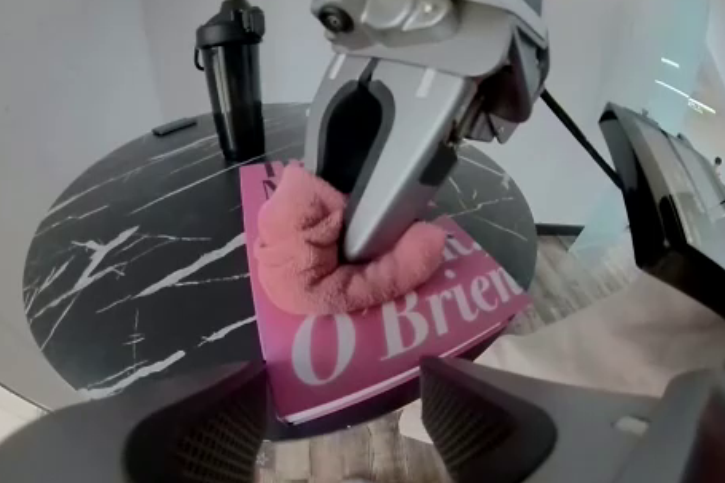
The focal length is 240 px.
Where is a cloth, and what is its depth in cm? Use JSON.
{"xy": [319, 259], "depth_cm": 12.3}
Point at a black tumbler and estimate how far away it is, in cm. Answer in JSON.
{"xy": [233, 77], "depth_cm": 26.1}
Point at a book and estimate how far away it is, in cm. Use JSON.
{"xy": [391, 338], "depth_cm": 11.2}
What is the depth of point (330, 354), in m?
0.105
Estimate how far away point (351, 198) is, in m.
0.127
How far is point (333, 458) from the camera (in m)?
0.580
